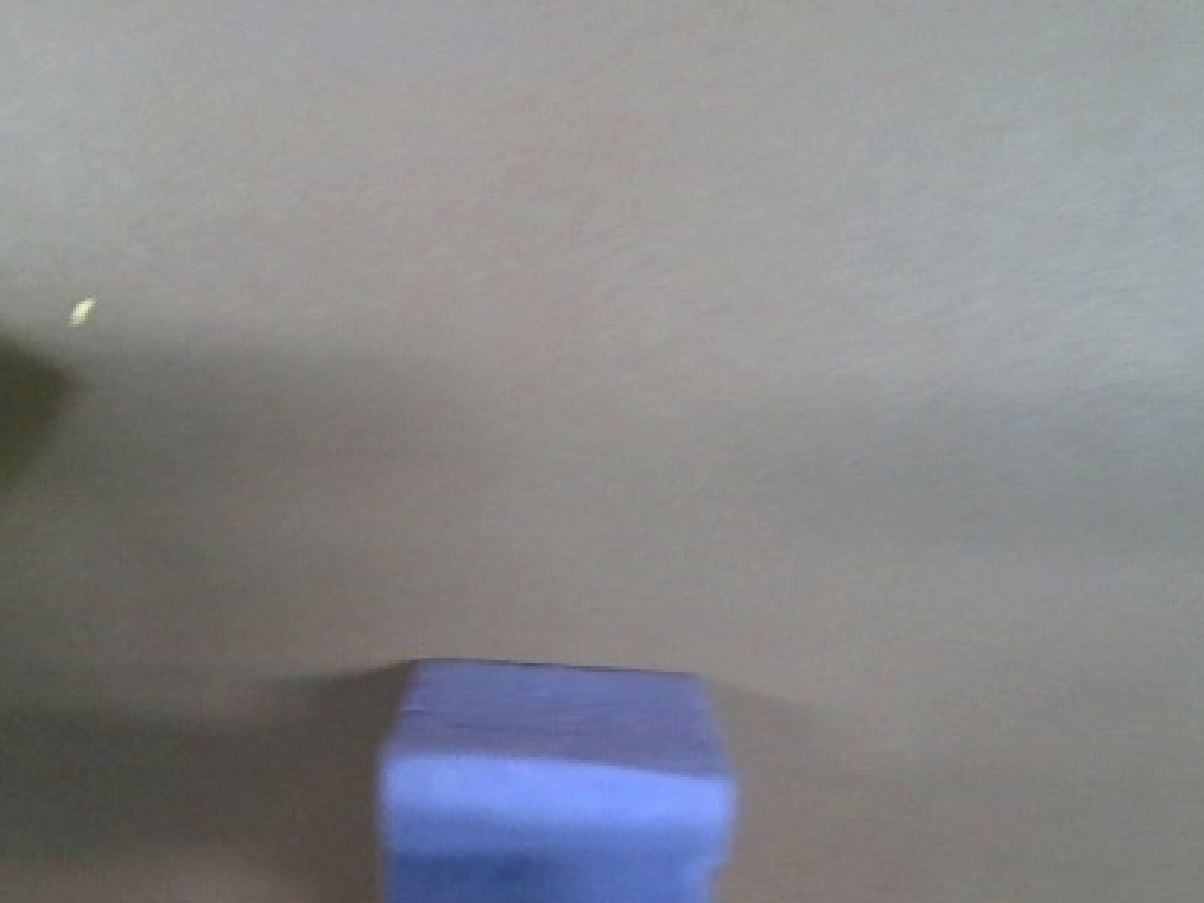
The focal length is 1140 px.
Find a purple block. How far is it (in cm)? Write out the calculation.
Location: (559, 799)
Opposite edges: (383, 856), (707, 879)
Span in the image = √((707 − 383)² + (879 − 856)²) = 325 px
True span ≈ 5.5 cm
Depth = focal length × true span / span in the image = 1140 × 5.5 / 325 = 19.3 cm
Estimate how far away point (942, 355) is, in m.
0.229
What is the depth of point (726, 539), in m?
0.238
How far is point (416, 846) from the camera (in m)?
0.191
